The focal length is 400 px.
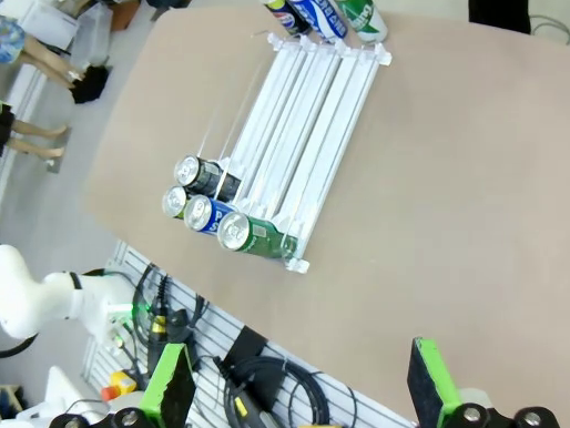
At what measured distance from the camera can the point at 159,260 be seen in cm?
79.5

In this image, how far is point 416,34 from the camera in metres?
0.599

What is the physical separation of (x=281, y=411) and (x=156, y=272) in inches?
18.57

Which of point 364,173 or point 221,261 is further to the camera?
point 221,261

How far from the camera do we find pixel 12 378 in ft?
9.887

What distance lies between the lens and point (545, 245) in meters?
0.446

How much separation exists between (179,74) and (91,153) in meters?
2.166

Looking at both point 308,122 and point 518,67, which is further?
point 308,122

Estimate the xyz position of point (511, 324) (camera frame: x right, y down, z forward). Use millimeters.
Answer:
(290, 142, 449)

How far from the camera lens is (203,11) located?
2.973ft

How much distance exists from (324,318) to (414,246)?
171 mm

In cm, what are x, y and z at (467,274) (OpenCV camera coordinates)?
(24.1, 8.0, 49.3)

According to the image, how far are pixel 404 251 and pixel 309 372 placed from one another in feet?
1.096

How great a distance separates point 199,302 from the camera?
876 mm

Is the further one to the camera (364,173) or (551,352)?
(364,173)

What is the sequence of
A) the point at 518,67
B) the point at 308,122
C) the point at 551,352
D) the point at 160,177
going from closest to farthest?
the point at 551,352, the point at 518,67, the point at 308,122, the point at 160,177

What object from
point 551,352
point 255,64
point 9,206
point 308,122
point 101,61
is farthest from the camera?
point 9,206

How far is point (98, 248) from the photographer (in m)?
2.435

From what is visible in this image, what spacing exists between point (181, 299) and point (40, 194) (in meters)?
2.913

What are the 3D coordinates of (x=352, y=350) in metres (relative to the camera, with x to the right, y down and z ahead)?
(0.095, 0.198, 0.554)

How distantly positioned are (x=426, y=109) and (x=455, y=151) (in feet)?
0.270

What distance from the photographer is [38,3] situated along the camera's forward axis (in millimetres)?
2808

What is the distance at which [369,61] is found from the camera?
0.624 meters
